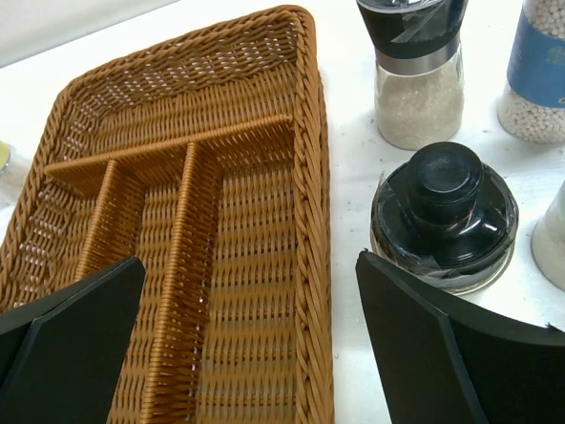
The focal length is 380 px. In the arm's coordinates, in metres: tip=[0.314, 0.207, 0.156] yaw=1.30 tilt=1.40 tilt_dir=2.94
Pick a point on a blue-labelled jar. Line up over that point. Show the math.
Blue-labelled jar: pixel (542, 59)
Where the gripper would land: (305, 308)
Offset right in the image ≈ 0.149 m
Offset up in the image ≈ 0.115 m
Image right, in the arm's axes = (cos(yaw), sin(yaw)) = (cos(1.30), sin(1.30)) = (0.267, 0.964)
Image up, in the arm's axes = (-sin(yaw), cos(yaw)) = (-0.964, 0.267)
Move = offset right × image right + offset up × image up = 0.149 × (0.267, 0.964) + 0.115 × (-0.964, 0.267) = (-0.071, 0.174) m
Goal = tip + move = (0.314, 0.207) + (-0.071, 0.174) = (0.243, 0.381) m
Distance to move = √((-0.071)² + 0.174²) = 0.188 m
Lined up already (within 0.02 m)? 0.188 ≥ 0.02, so no
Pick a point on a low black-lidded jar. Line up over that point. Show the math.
Low black-lidded jar: pixel (446, 217)
Where the gripper would land: (305, 308)
Offset right in the image ≈ 0.075 m
Offset up in the image ≈ 0.010 m
Image right, in the arm's axes = (cos(yaw), sin(yaw)) = (cos(1.30), sin(1.30)) = (0.267, 0.964)
Image up, in the arm's axes = (-sin(yaw), cos(yaw)) = (-0.964, 0.267)
Move = offset right × image right + offset up × image up = 0.075 × (0.267, 0.964) + 0.010 × (-0.964, 0.267) = (0.010, 0.075) m
Goal = tip + move = (0.314, 0.207) + (0.010, 0.075) = (0.324, 0.282) m
Distance to move = √(0.010² + 0.075²) = 0.076 m
Lined up already (within 0.02 m)? 0.076 ≥ 0.02, so no
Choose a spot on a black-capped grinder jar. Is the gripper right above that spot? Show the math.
Black-capped grinder jar: pixel (417, 63)
Where the gripper would land: (305, 308)
Offset right in the image ≈ 0.087 m
Offset up in the image ≈ 0.125 m
Image right, in the arm's axes = (cos(yaw), sin(yaw)) = (cos(1.30), sin(1.30)) = (0.267, 0.964)
Image up, in the arm's axes = (-sin(yaw), cos(yaw)) = (-0.964, 0.267)
Move = offset right × image right + offset up × image up = 0.087 × (0.267, 0.964) + 0.125 × (-0.964, 0.267) = (-0.097, 0.117) m
Goal = tip + move = (0.314, 0.207) + (-0.097, 0.117) = (0.217, 0.324) m
Distance to move = √((-0.097)² + 0.117²) = 0.152 m
Lined up (within 0.02 m)? 0.152 ≥ 0.02, so no
